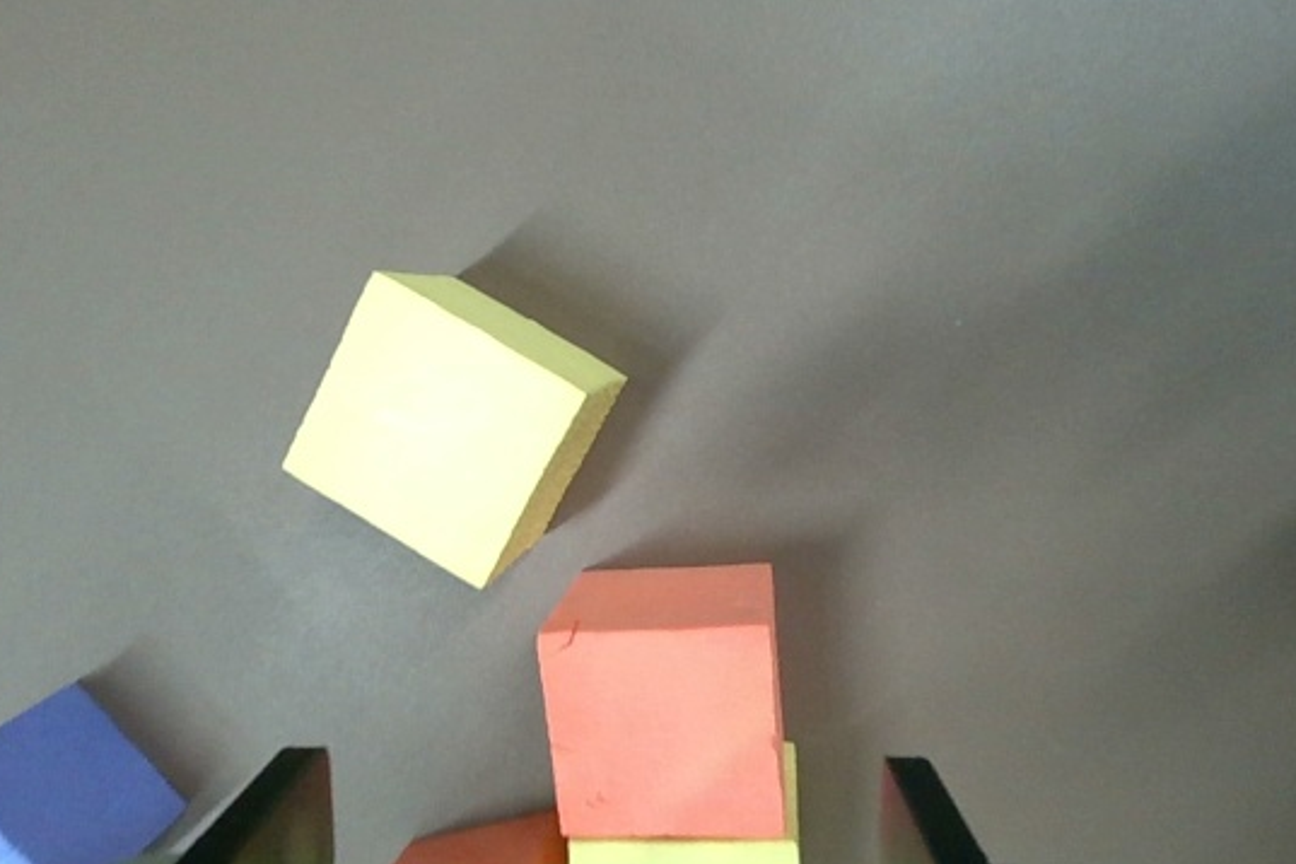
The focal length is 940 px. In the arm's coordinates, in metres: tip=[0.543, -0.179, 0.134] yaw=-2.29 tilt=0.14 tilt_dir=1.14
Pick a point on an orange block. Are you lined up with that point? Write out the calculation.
Orange block: pixel (655, 657)
Going straight down, the gripper lands at: (671, 645)
Offset right in the picture ≈ -0.005 m
Offset up in the picture ≈ -0.004 m
Picture right, in the arm's axes = (cos(yaw), sin(yaw)) = (cos(-2.29), sin(-2.29)) = (-0.659, -0.752)
Picture up, in the arm's axes = (-sin(yaw), cos(yaw)) = (0.752, -0.659)
Move = offset right · picture right + offset up · picture up = -0.005 · (-0.659, -0.752) + (-0.004) · (0.752, -0.659) = (0.000, 0.006) m
Target = tip + move = (0.543, -0.179) + (0.000, 0.006) = (0.543, -0.173) m
Length of the move = √(0.000² + 0.006²) = 0.006 m
Lined up (within 0.02 m)? 0.006 < 0.02, so yes
